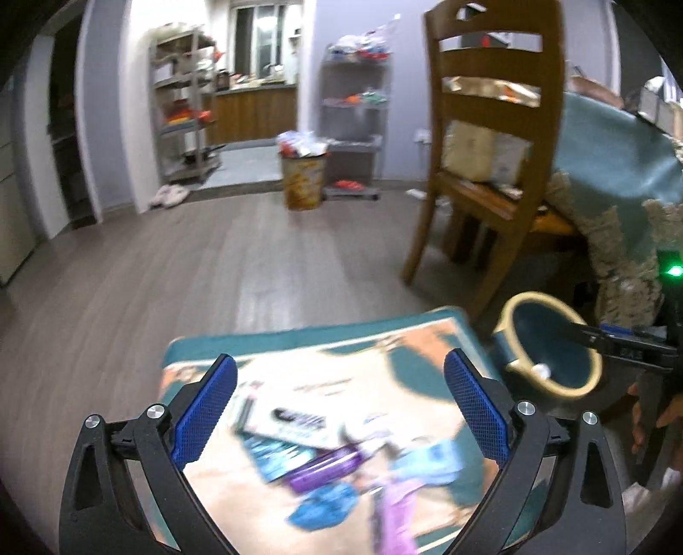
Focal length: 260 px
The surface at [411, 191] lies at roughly 1.590 m from the camera.
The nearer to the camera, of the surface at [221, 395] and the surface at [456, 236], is the surface at [221, 395].
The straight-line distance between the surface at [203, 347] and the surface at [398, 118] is 1.608 m.
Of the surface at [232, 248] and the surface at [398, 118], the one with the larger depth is the surface at [398, 118].
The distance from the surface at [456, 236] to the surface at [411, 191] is 0.748 m.
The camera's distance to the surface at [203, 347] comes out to 0.365 m.
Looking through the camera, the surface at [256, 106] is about 2.490 m away.
